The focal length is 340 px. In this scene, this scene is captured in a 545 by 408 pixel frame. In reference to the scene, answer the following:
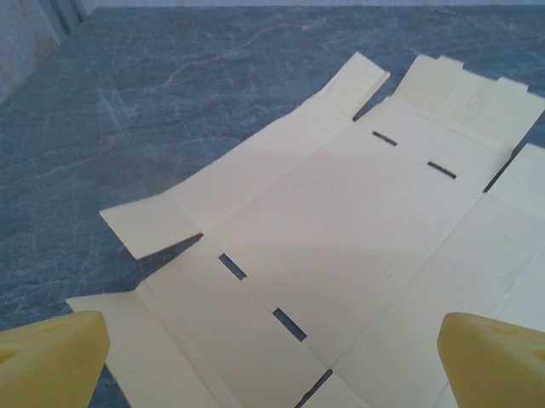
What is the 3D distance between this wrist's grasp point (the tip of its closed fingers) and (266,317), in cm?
8.0

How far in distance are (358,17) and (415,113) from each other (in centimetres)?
16.9

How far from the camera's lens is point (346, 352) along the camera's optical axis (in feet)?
0.519

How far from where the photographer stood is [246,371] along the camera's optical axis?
15.6 cm

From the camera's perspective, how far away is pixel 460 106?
0.250 metres

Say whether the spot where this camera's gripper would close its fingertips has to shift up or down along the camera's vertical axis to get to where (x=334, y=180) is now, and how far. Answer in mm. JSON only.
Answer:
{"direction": "up", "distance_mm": 51}

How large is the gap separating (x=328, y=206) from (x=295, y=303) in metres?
0.066

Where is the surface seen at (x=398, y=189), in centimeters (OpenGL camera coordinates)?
(8.4, 1.0, -21.5)

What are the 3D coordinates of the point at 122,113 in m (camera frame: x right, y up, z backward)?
(-0.124, 0.078, -0.283)

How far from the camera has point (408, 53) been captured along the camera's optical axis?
12.31 inches

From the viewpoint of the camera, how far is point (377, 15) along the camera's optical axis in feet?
1.189

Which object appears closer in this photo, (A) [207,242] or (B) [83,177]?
(A) [207,242]

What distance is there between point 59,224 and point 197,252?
9.6 cm

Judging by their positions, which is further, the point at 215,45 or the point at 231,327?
the point at 215,45

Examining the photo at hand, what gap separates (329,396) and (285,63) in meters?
0.275

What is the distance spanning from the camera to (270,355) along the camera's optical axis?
6.27 inches

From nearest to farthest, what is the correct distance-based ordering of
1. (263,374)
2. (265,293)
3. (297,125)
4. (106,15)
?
1. (263,374)
2. (265,293)
3. (297,125)
4. (106,15)

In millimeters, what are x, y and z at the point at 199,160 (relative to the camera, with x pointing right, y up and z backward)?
(-50, 32, -242)

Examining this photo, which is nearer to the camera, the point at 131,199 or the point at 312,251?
the point at 312,251

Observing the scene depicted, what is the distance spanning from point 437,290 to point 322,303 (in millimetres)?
61

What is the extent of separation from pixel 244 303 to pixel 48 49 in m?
0.411

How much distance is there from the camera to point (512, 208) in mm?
202

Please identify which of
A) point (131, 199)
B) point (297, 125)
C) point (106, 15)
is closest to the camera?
point (131, 199)

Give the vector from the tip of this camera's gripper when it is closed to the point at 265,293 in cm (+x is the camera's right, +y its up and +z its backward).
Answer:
(-0.3, -1.3, -8.5)

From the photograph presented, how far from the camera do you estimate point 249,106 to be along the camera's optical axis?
0.277 metres

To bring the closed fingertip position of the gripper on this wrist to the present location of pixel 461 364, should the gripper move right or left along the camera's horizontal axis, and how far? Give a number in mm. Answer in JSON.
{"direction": "right", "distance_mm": 48}

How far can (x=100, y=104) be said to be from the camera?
11.52 inches
